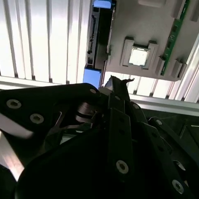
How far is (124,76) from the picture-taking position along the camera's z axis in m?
0.367

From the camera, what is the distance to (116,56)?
0.336m

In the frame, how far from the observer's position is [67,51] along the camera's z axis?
346mm

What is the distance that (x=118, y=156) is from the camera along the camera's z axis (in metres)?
0.069

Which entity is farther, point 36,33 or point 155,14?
point 36,33

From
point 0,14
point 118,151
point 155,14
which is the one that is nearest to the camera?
point 118,151

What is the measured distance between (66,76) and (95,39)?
21.0 cm

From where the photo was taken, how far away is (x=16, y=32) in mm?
331

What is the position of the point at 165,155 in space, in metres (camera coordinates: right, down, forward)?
(0.032, 0.027, 0.079)

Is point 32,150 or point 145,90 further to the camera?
point 145,90

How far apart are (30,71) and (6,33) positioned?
88 millimetres

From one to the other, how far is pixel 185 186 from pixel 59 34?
0.331 metres

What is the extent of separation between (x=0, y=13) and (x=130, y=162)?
1.212 ft

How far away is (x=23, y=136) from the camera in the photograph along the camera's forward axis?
7.1 cm

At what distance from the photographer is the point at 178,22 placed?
27.9cm

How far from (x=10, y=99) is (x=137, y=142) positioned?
0.070 m

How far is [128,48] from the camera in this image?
318mm

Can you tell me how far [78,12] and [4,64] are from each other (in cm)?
20.2

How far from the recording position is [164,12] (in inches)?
11.40

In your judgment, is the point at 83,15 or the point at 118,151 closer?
the point at 118,151

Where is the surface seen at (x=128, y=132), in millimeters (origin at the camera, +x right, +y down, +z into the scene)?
(15, 17, 87)

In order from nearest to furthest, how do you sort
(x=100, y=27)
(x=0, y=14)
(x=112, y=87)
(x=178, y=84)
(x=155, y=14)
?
1. (x=112, y=87)
2. (x=100, y=27)
3. (x=155, y=14)
4. (x=0, y=14)
5. (x=178, y=84)

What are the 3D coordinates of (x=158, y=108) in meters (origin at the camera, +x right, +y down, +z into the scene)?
(0.148, 0.022, 0.404)
